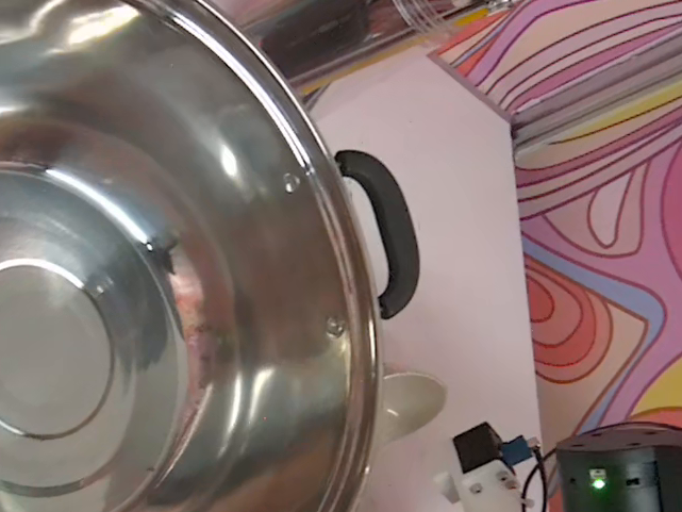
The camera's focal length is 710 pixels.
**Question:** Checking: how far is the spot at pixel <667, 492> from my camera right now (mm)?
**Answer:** It's 355 mm away.

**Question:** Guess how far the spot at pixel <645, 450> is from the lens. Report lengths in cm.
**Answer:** Maybe 35.8 cm.

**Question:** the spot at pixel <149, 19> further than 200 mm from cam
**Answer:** Yes.

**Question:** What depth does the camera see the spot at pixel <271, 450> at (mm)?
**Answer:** Somewhere near 375 mm.

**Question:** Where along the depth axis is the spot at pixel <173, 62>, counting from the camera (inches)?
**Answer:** Close to 13.6 in.

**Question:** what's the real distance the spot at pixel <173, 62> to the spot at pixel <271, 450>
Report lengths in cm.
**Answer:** Approximately 18.8 cm.

